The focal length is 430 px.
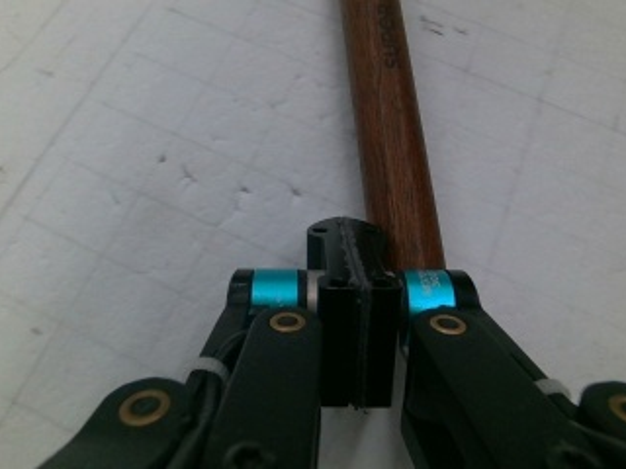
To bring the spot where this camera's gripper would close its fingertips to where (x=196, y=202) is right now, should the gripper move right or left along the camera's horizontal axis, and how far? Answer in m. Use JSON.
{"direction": "left", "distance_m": 0.039}

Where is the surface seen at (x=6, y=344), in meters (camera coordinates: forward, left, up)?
(0.103, 0.076, -0.028)

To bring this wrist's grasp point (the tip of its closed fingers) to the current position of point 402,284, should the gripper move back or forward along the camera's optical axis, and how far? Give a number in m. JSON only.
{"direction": "back", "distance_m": 0.034}

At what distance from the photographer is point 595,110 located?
133 millimetres

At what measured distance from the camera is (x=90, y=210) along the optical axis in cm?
11.4

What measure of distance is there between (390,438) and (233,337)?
50mm

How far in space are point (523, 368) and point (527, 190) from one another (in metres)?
0.07

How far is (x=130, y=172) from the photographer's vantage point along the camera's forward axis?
0.387 feet

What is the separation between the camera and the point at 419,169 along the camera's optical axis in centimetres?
9.4

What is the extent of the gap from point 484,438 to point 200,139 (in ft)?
0.34

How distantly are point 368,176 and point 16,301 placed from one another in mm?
94

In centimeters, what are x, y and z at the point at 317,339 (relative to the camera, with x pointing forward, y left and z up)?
(6.6, -0.1, -1.6)

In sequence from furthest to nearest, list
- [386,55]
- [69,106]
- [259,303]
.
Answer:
[69,106], [386,55], [259,303]

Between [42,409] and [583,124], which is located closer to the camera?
[42,409]

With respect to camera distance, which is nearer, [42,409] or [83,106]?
[42,409]

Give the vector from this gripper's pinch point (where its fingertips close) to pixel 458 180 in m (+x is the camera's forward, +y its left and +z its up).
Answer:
(0.009, -0.035, 0.023)

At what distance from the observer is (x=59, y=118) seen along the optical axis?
122mm

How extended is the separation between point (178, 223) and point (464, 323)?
77 millimetres

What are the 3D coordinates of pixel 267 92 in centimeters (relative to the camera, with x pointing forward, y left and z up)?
(12.8, 1.4, 4.3)

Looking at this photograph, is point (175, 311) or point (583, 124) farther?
point (583, 124)

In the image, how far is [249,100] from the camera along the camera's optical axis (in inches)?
4.99

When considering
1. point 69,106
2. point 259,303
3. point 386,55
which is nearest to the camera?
point 259,303

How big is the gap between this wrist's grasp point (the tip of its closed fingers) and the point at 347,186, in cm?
2.2

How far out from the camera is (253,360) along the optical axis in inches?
2.40

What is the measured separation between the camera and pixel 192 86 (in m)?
0.13

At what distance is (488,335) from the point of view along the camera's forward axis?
6.8 cm

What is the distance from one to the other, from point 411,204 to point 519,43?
0.278ft
